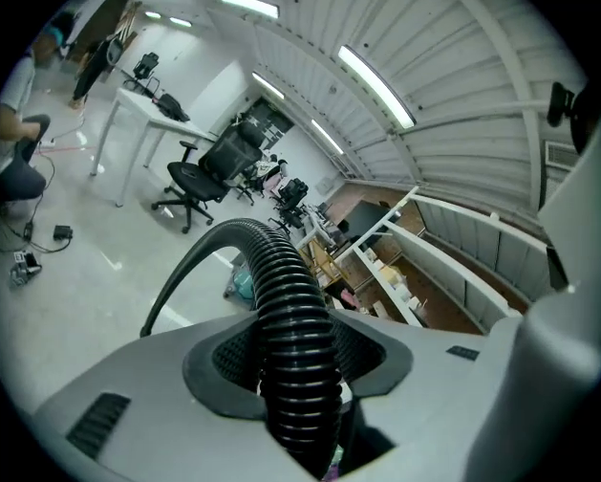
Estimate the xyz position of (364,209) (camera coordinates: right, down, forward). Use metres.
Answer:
(1.103, -0.536, 2.351)

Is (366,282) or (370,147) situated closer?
(366,282)

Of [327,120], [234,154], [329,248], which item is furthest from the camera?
[327,120]

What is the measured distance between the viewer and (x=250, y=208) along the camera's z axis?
2.956 meters

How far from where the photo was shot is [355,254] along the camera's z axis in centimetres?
246.2

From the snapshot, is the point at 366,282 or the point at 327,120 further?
the point at 327,120

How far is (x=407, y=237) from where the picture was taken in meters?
1.085

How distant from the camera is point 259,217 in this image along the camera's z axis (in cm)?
295.7

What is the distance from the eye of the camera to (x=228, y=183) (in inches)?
45.58

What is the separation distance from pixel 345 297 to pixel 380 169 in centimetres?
365.7

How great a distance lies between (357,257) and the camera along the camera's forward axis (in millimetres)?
2382

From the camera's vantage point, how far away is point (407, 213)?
207.0 centimetres

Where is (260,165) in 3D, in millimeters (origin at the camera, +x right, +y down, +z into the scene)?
(-773, -1453, 2561)

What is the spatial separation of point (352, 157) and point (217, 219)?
3.984 meters

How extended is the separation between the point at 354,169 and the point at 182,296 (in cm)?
532.8

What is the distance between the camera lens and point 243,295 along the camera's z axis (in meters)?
1.145

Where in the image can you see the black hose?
(289, 311)

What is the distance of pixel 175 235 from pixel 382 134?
3610 mm
